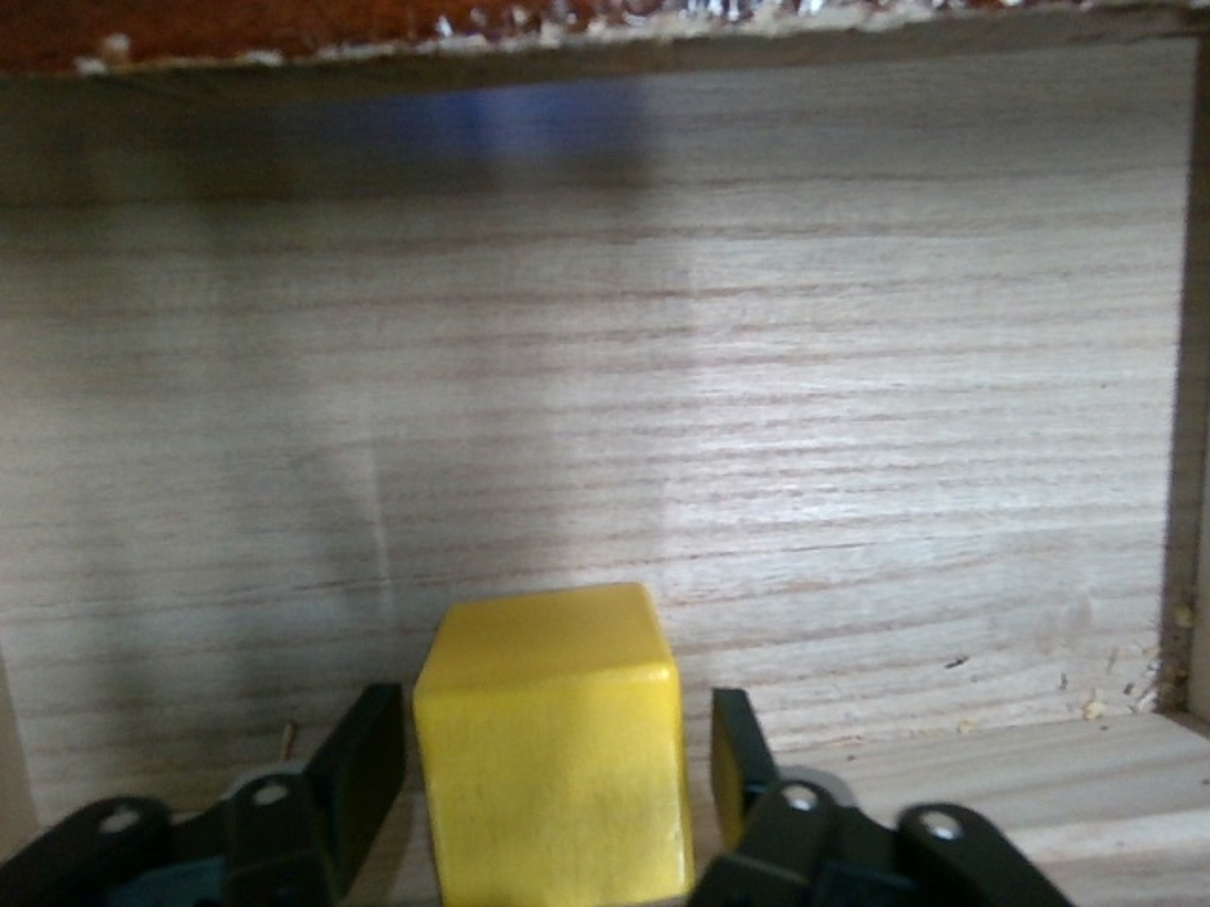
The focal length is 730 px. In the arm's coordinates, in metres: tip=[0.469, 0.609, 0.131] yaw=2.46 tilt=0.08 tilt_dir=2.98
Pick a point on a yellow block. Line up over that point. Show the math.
Yellow block: at (549, 694)
Going straight down, the gripper lands at: (561, 722)
Error right in the picture ≈ -0.002 m
Error up in the picture ≈ 0.019 m
Picture right, in the arm's axes = (cos(yaw), sin(yaw)) = (cos(2.46), sin(2.46)) = (-0.777, 0.630)
Picture up, in the arm's axes = (-sin(yaw), cos(yaw)) = (-0.630, -0.777)
Move = error right × picture right + error up × picture up = -0.002 × (-0.777, 0.630) + 0.019 × (-0.630, -0.777) = (-0.010, -0.016) m
Goal = tip + move = (0.469, 0.609) + (-0.010, -0.016) = (0.459, 0.593) m
Distance to move = √((-0.010)² + (-0.016)²) = 0.019 m
Lined up already (within 0.02 m)? 0.019 < 0.02, so yes
